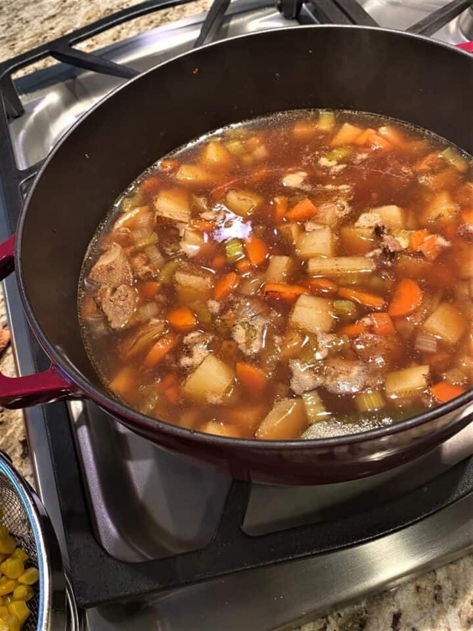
Please tell me the depth of the potato cube located at (284, 421) as seen from the camera. A rough figure will do. Answer: Roughly 490mm.
Along the viewing direction, how far away is the carrot chunk located at (362, 297)? A rough figure will do. Answer: Roughly 534mm.
Tell me how far into the scene the browned meat chunk located at (345, 376) sits, measured from the camera. A rough figure will do. Answer: Roughly 502mm.
Next, the distance between the potato cube located at (284, 421) and the browned meat chunk located at (345, 376). A rough figure will do. Answer: Roughly 43mm.
